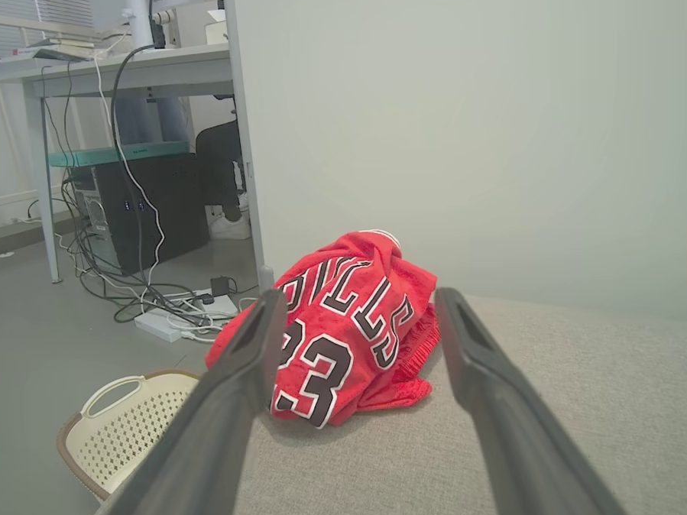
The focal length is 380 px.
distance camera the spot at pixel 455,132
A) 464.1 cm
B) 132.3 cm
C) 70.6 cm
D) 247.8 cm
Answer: C) 70.6 cm
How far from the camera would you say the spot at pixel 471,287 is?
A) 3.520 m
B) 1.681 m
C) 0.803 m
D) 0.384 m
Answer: C) 0.803 m
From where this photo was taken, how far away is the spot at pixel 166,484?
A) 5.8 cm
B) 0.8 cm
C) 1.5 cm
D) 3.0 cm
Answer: A) 5.8 cm
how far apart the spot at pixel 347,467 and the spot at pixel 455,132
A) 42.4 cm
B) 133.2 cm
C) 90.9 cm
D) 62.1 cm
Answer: D) 62.1 cm
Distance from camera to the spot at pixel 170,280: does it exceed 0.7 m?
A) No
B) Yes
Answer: B) Yes
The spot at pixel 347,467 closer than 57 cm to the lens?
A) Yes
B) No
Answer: A) Yes
